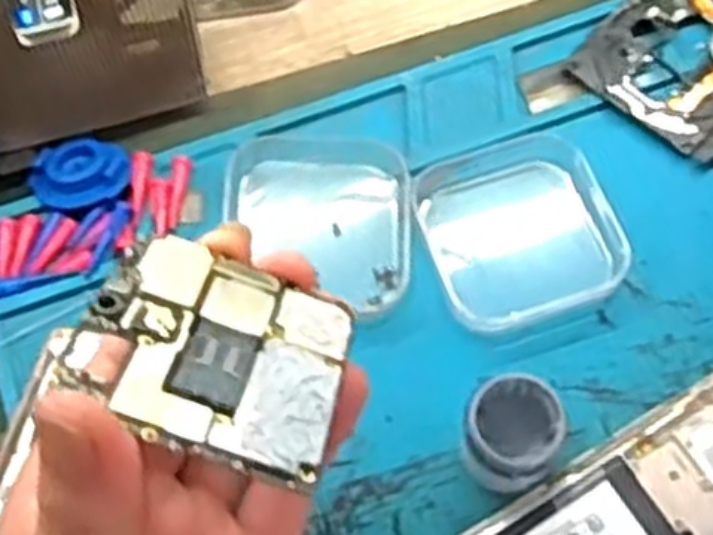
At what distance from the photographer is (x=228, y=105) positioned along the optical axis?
40.7 centimetres

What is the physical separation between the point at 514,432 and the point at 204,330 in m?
0.136

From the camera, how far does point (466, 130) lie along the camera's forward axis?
0.390 m

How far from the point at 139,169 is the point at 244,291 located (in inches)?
5.34

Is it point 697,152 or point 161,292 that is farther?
point 697,152

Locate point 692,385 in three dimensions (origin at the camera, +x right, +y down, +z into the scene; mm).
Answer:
(109, 38, 352)

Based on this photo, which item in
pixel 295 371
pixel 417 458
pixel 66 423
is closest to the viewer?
pixel 66 423

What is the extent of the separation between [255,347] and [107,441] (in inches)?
1.90

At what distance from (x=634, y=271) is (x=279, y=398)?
0.180m

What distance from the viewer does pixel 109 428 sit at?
203mm

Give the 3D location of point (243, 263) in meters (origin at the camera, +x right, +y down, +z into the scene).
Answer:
(-0.028, -0.001, 0.267)

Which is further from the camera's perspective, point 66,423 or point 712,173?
point 712,173

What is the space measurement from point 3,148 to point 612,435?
0.758ft

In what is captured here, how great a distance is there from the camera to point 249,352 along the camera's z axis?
240 millimetres

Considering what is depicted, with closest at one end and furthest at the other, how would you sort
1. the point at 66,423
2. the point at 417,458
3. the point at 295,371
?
the point at 66,423, the point at 295,371, the point at 417,458

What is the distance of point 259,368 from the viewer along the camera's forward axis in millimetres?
237

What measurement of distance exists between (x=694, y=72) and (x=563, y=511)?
0.566ft

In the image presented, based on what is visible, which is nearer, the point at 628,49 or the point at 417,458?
the point at 417,458

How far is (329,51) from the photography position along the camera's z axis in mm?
419

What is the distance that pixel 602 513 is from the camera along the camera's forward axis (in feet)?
1.075

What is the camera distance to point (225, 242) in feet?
0.882

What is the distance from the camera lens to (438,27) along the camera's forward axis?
42.2cm

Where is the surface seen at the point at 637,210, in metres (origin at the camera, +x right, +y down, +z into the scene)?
(0.099, -0.020, 0.379)
